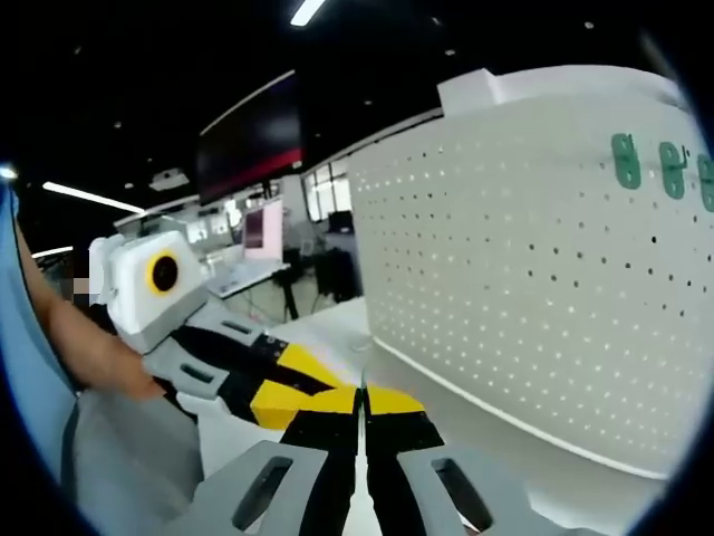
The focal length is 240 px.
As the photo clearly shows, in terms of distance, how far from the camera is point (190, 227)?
14.753 ft

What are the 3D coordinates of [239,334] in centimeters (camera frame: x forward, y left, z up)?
(14.2, 8.2, -4.0)

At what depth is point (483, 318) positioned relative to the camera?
0.816 feet

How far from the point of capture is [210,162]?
28.51 inches

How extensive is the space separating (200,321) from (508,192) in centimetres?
28.3

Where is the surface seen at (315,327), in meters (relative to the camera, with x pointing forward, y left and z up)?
(0.583, 0.117, -0.132)

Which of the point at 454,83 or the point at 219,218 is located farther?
the point at 219,218

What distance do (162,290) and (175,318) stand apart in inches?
0.97

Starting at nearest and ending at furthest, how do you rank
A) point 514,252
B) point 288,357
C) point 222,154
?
1. point 288,357
2. point 514,252
3. point 222,154

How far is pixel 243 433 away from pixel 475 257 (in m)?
0.397

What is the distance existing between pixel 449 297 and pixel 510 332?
0.094 meters

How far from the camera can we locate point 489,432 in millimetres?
222

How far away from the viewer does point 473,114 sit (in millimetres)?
180

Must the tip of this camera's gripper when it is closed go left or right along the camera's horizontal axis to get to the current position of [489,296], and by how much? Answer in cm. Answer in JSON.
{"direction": "right", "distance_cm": 13.1}

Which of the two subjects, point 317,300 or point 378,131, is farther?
point 378,131

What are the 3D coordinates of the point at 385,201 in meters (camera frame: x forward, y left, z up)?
(0.344, -0.037, 0.112)

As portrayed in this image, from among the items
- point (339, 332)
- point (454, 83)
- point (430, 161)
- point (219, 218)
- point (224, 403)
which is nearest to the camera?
point (224, 403)

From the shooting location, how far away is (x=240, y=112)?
23.94 inches

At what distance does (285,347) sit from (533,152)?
254mm

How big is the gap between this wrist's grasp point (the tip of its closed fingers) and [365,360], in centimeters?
32.0

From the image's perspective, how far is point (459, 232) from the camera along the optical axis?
0.250 metres

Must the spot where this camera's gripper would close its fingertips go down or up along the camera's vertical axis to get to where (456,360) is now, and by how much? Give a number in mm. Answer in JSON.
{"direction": "down", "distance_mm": 64}

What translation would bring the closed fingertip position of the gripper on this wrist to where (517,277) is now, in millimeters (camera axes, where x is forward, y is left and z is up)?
(72, -145, 54)

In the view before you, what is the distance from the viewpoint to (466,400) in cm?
28.7

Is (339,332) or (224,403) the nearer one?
(224,403)

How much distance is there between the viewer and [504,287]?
215mm

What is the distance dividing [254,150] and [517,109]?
2.418 feet
